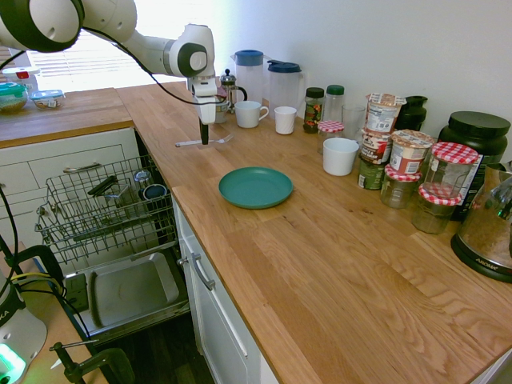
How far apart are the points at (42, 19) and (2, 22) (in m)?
0.06
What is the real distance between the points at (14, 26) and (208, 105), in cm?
49.8
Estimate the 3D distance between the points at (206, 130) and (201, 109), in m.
0.13
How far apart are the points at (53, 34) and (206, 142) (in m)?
0.60
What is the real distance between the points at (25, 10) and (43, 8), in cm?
2.2
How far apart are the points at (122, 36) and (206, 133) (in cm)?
41.6
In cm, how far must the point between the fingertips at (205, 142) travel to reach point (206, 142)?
1.2
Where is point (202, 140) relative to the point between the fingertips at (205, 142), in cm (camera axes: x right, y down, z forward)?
-0.5, -0.5, -1.8
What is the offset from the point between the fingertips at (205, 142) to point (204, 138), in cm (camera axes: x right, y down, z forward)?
0.1, -1.0, -2.1
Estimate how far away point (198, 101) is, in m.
0.86
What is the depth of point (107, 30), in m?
0.58
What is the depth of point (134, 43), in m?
0.76
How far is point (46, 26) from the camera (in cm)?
42.4
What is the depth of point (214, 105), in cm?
87.7
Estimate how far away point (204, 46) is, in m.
0.83
